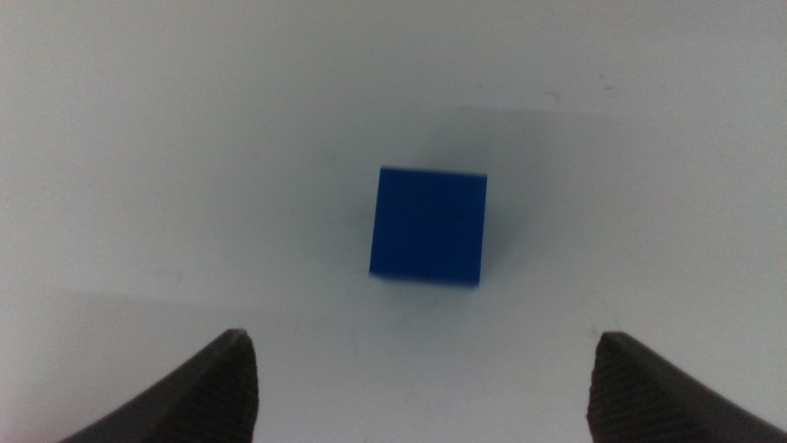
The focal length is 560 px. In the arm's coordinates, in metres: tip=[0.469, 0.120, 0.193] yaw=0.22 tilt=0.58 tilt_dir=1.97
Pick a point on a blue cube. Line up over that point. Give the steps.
Blue cube: at (427, 239)
Going straight down, the gripper lands at: (446, 353)
Gap right in the picture ≈ -0.007 m
Gap up in the picture ≈ 0.051 m
Picture right, in the arm's axes = (cos(yaw), sin(yaw)) = (cos(0.22), sin(0.22)) = (0.976, 0.218)
Picture up, in the arm's axes = (-sin(yaw), cos(yaw)) = (-0.218, 0.976)
Move = gap right × picture right + gap up × picture up = -0.007 × (0.976, 0.218) + 0.051 × (-0.218, 0.976) = (-0.018, 0.048) m
Target = tip + move = (0.469, 0.120) + (-0.018, 0.048) = (0.451, 0.168) m
Distance to move = √((-0.018)² + 0.048²) = 0.051 m
Lined up already (within 0.02 m)? 0.051 ≥ 0.02, so no
